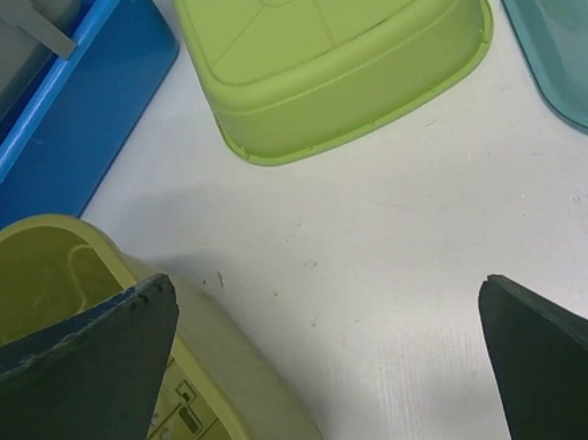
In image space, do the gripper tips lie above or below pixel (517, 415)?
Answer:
above
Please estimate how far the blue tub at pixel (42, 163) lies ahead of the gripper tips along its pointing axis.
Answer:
250 mm
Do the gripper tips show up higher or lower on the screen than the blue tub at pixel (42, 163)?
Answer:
lower
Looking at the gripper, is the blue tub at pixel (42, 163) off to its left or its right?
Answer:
left
